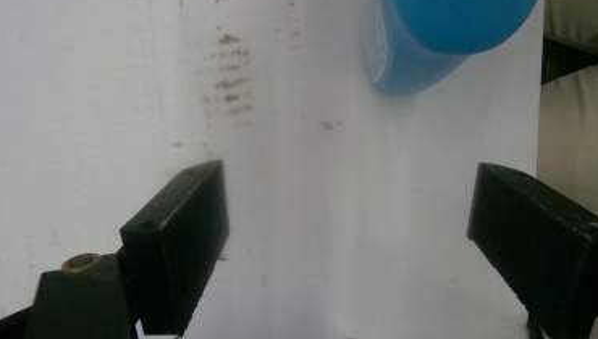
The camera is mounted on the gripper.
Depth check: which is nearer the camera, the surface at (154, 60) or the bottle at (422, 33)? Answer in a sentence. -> Of the surface at (154, 60) and the bottle at (422, 33), the camera is closer to the bottle at (422, 33).
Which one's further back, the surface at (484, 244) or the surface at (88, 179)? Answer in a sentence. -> Comparing how far the surface at (484, 244) and the surface at (88, 179) are from the camera, the farther is the surface at (88, 179).
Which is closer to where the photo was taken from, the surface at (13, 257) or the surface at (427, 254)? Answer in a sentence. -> Between the surface at (13, 257) and the surface at (427, 254), the lens is nearest to the surface at (427, 254).
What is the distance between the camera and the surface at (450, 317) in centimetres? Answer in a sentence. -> By my estimate, the surface at (450, 317) is 29.2 centimetres from the camera.
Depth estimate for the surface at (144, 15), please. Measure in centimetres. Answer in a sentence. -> Seen from the camera, the surface at (144, 15) lies at a depth of 28.5 centimetres.
